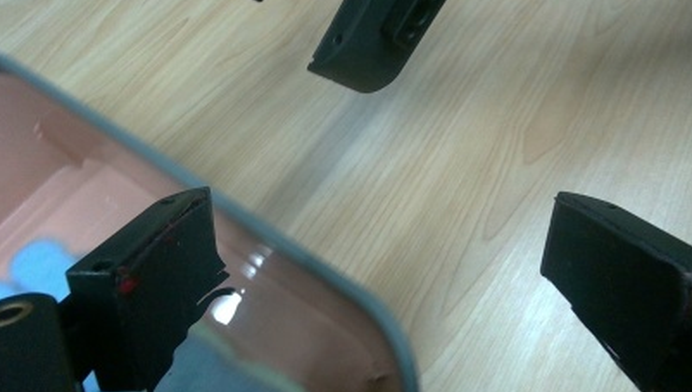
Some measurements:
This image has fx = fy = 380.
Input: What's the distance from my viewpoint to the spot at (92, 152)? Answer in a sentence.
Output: It's 9.6 inches away.
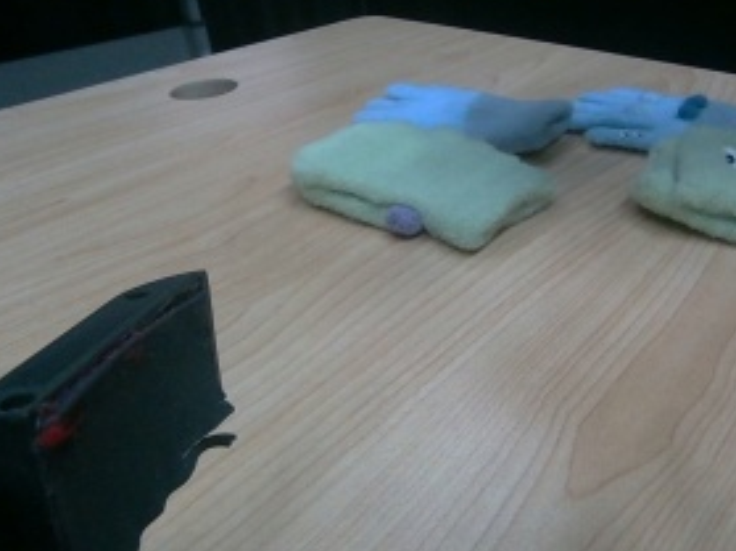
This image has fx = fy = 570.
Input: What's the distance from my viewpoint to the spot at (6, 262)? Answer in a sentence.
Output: It's 10.4 inches away.
